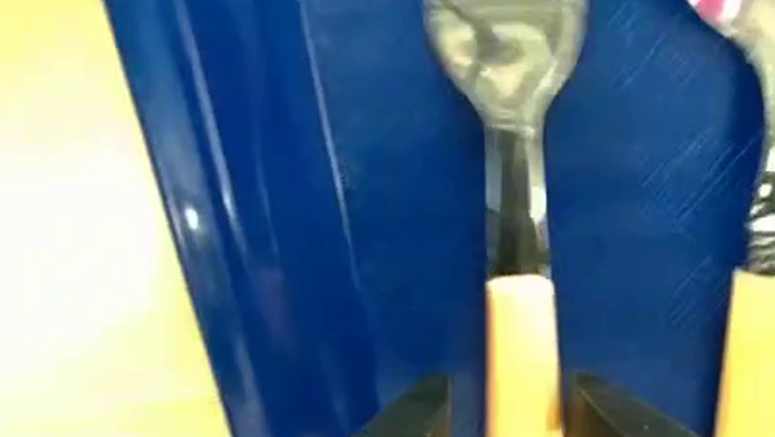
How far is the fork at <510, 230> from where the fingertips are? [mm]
30
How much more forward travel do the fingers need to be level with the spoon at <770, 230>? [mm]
5
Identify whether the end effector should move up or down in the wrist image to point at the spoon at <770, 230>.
up
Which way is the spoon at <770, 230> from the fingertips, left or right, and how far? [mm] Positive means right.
42
